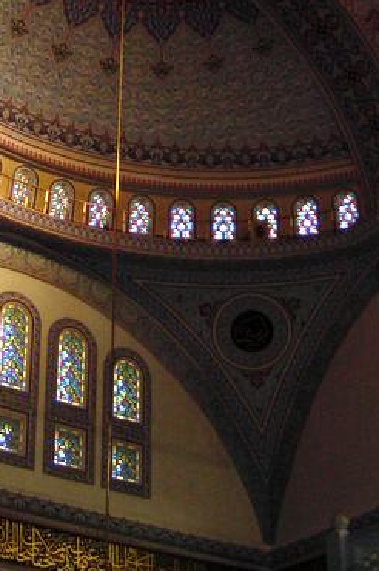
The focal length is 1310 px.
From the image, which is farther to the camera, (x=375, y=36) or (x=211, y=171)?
(x=211, y=171)

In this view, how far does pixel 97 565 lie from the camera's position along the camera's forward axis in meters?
9.68

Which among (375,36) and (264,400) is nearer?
(375,36)

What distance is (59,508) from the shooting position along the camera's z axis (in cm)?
969

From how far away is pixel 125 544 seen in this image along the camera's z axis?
32.6ft

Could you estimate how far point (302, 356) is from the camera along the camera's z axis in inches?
433

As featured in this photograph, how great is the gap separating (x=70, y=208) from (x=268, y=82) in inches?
85.1

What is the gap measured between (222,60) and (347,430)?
349 centimetres

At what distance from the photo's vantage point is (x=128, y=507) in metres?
10.3

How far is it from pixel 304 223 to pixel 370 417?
1.90 metres

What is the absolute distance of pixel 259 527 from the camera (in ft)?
35.7

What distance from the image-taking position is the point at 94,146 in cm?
1145

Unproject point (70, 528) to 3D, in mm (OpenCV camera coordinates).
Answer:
(-869, 1763, 9667)

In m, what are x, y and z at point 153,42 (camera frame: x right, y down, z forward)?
(-0.32, -2.17, 11.57)

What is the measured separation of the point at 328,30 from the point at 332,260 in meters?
2.14

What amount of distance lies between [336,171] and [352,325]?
4.79 feet

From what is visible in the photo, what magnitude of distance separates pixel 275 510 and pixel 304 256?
2.10m

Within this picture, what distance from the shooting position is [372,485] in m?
10.0

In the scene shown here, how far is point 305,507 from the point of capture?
420 inches

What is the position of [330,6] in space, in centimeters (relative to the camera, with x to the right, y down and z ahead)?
(102, -201, 933)
